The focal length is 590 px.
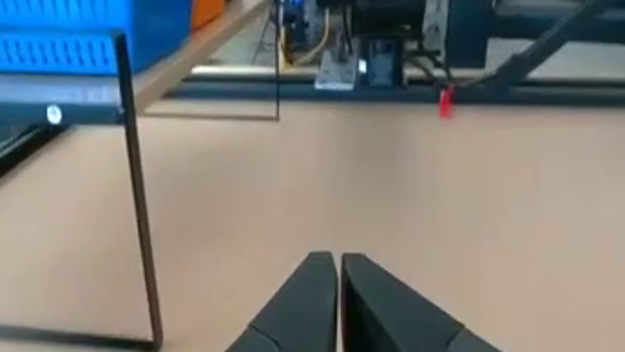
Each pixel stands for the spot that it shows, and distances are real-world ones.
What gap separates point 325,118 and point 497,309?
0.252 metres

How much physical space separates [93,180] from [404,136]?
24.6cm

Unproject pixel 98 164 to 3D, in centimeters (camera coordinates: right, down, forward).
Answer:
(-16.5, -0.9, 44.4)

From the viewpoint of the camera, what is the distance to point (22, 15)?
0.938 ft

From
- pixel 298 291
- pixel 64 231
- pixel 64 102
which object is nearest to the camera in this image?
pixel 298 291

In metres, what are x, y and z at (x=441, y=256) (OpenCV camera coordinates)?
(0.075, 0.047, 0.347)

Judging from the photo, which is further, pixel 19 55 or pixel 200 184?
pixel 200 184

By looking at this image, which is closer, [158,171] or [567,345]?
[567,345]

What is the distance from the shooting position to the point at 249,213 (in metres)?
0.387

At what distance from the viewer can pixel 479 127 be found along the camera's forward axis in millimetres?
497

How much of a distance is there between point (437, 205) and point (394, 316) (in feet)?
1.062

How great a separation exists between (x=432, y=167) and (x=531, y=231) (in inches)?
3.71

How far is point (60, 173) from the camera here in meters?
0.432

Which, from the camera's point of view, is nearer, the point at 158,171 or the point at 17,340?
the point at 17,340

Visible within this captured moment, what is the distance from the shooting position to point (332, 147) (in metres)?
0.467

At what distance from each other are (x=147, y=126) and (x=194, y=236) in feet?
0.574

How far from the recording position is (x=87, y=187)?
414 mm

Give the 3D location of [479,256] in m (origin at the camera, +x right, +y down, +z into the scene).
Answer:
(0.097, 0.047, 0.347)

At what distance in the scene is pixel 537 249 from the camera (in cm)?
35.4

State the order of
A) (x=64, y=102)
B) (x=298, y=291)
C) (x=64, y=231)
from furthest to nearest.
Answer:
(x=64, y=231)
(x=64, y=102)
(x=298, y=291)

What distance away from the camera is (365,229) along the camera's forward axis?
37.1cm

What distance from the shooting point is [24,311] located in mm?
305
